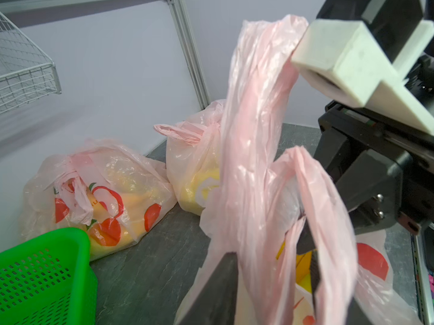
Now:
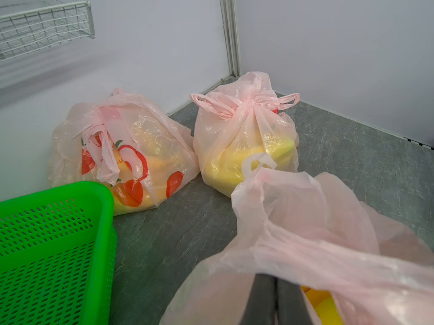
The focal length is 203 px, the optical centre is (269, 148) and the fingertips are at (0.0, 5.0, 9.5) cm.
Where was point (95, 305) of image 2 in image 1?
out of view
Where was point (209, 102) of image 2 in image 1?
[173, 130]
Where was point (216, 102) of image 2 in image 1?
[181, 129]
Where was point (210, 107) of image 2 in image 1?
[174, 134]
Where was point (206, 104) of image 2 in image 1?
[169, 132]
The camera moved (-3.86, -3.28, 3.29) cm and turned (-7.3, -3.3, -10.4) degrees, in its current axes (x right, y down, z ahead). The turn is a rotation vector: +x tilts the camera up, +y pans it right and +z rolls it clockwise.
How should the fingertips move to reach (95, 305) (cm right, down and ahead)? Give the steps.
Same point in image 1: out of view, so can't triangulate
Depth by eye ≈ 22.0 cm
Right of the camera ≈ -19.0 cm
Down from the camera ≈ 16.0 cm
Offset = (right, down, depth) - fingertips = (-19.0, 16.0, 22.0) - (0.0, 5.0, 9.5) = (-19.0, 11.0, 12.5) cm
Between the fingers? no
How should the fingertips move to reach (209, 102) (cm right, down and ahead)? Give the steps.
Same point in image 1: (173, 130)
Lens distortion: small
With the camera's turn undone = (173, 130) rotated by (7.3, 3.3, 10.4) degrees = (192, 88)
Disparity in x = 192 - 209 = -17 px
Pixels from centre = 192 - 269 = -77 px
Depth = (focal length · move right - pixels from centre · move ahead) / disparity = (203 · (-3.86) - (-77) · 3.29) / (-17) = (-783.58 - (-253.33)) / (-17) = -530.25 / (-17) = 31.2 cm
Right of the camera ≈ -9.3 cm
Down from the camera ≈ -6.7 cm
Offset = (right, down, depth) - fingertips = (-9.3, -6.7, 31.2) - (0.0, 5.0, 9.5) = (-9.3, -11.7, 21.7) cm
Between the fingers? no
